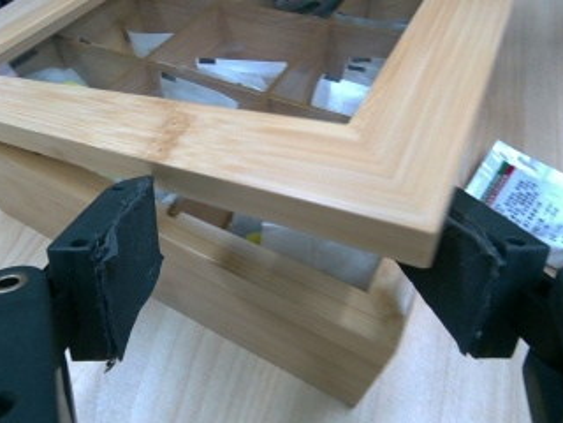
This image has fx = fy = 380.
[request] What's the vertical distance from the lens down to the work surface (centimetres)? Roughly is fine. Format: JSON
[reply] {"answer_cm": 18}
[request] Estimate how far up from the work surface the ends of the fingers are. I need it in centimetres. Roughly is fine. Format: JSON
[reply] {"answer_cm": 9}
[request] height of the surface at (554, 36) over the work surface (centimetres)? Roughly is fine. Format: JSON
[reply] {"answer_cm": 0}
